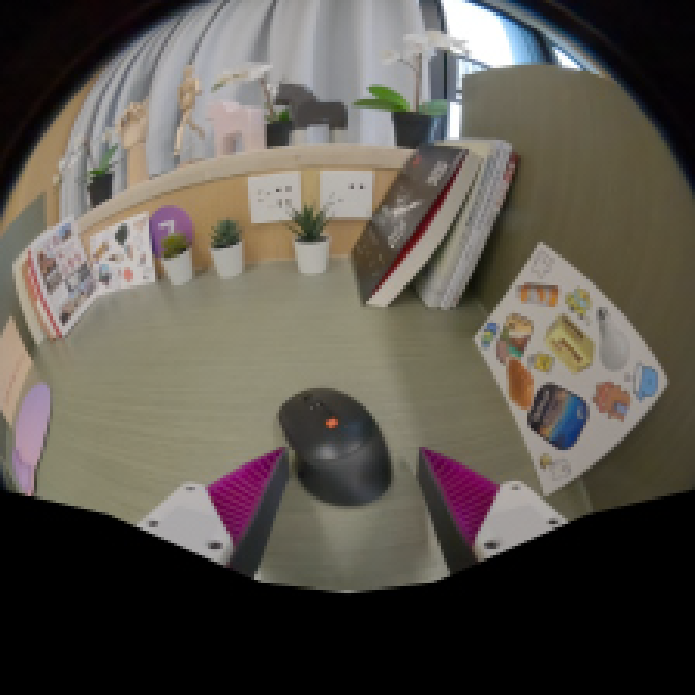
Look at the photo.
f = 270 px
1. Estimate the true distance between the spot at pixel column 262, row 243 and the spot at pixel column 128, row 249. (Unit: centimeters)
Approximately 30.6 centimeters.
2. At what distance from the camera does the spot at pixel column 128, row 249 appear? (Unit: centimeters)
The spot at pixel column 128, row 249 sits about 39.1 centimeters away.
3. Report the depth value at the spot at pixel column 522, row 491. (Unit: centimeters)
The camera is 8.2 centimeters from the spot at pixel column 522, row 491.
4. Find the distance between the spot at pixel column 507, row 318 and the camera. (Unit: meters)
Roughly 0.266 meters.
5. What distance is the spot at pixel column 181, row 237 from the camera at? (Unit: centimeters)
About 38.5 centimeters from the camera.
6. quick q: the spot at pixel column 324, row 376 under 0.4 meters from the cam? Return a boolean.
true
